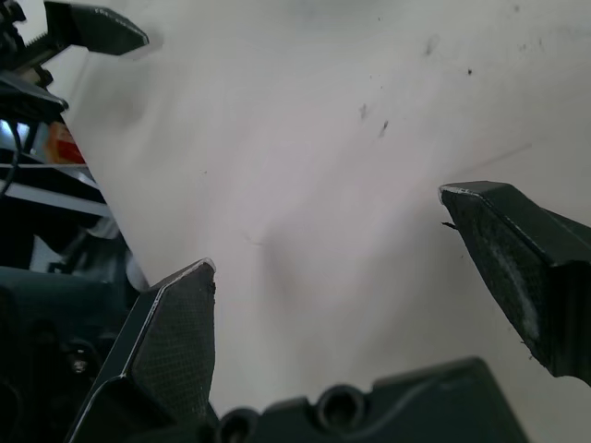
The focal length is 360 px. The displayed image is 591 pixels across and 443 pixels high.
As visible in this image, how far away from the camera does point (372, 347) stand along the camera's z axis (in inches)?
4.45

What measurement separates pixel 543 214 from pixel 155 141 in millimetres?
188

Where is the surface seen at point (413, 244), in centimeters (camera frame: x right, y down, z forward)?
(3.7, 0.8, 11.4)

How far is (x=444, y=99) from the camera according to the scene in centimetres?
11.9

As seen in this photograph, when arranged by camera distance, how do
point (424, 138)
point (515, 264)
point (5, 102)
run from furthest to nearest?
point (5, 102), point (424, 138), point (515, 264)

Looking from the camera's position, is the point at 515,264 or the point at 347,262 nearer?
the point at 515,264

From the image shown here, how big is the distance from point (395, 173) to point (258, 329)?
0.07 meters

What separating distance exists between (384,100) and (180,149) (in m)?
0.11

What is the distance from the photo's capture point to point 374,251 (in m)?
0.12

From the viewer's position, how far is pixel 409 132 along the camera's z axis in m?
0.12

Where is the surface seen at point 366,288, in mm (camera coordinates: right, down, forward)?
(23, 23, 120)

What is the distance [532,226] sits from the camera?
6.8 centimetres

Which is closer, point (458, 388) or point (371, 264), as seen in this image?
point (458, 388)

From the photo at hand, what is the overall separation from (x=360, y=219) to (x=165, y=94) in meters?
0.14

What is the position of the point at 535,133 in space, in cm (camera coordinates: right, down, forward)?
(6.9, -2.5, 10.2)

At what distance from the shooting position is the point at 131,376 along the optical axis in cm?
6.1

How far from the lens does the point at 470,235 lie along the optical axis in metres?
0.09

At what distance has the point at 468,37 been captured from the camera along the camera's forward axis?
0.13m

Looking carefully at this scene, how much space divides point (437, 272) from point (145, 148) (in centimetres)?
17.1

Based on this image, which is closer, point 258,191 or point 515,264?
point 515,264

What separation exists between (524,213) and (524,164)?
0.137 feet

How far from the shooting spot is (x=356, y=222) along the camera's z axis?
12.6 centimetres

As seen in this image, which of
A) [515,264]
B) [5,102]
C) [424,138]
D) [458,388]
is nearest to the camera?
[458,388]
